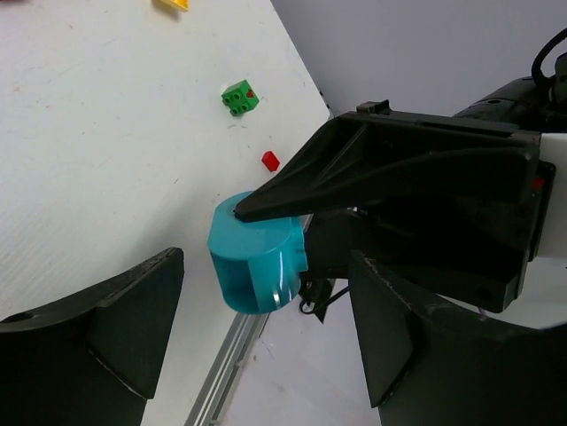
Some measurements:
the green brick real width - 3.6cm.
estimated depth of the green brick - 41.7cm.
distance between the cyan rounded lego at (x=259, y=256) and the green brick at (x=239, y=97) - 32.0cm.
